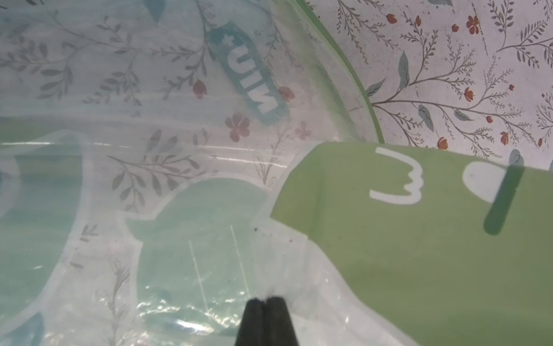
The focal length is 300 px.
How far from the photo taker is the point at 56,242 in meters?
0.151

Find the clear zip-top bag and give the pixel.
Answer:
(152, 75)

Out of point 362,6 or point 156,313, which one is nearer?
point 156,313

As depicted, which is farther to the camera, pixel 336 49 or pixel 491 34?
pixel 491 34

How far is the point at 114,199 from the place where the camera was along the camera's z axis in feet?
0.522

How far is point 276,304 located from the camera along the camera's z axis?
0.092 metres

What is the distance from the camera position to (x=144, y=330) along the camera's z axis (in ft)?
0.548

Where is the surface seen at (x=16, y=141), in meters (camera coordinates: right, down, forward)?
(-0.127, -0.015, 0.143)

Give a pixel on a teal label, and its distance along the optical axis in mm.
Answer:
(247,73), 182 mm

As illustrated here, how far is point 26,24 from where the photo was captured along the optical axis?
0.142 meters

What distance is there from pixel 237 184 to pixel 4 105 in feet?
0.400

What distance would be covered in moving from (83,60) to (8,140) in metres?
0.051

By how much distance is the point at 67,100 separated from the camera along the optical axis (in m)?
0.150

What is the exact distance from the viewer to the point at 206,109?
0.570 feet

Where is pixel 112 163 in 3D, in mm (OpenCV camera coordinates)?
(-88, -5, 158)

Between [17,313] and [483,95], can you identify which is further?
[483,95]

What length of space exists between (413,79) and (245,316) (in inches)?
8.27

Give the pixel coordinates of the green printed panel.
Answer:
[513, 272]

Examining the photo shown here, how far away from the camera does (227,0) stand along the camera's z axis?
176mm

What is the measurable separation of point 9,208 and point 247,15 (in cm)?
15.9
